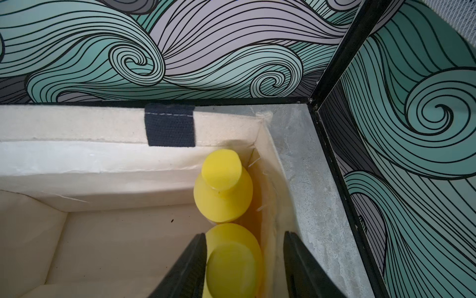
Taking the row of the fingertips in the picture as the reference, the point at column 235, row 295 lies below it.
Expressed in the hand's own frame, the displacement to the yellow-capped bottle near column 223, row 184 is 0.013 m to the left, 0.015 m up and 0.030 m forward.
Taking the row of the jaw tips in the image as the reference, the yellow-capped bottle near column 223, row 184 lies above it.
